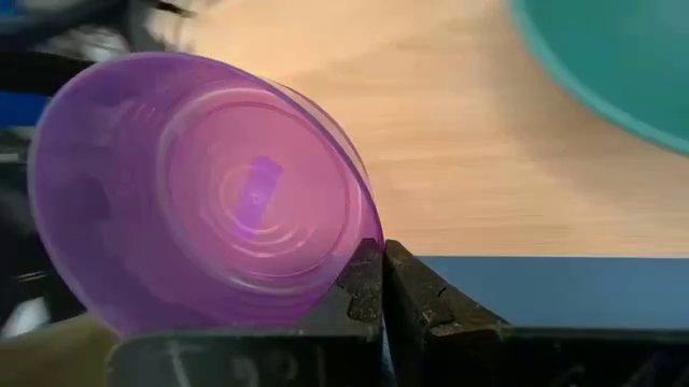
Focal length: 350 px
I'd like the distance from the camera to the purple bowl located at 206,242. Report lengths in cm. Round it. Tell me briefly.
From the lens, the purple bowl located at 206,242 is about 14 cm away.
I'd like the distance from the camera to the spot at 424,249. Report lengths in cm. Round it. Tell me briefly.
From the lens, the spot at 424,249 is about 20 cm away.
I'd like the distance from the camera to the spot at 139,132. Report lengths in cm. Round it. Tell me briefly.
From the lens, the spot at 139,132 is about 13 cm away.
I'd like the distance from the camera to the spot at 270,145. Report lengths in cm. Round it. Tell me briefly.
From the lens, the spot at 270,145 is about 13 cm away.
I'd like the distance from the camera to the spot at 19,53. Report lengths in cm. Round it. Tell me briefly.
From the lens, the spot at 19,53 is about 31 cm away.
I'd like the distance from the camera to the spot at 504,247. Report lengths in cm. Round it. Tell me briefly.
From the lens, the spot at 504,247 is about 18 cm away.
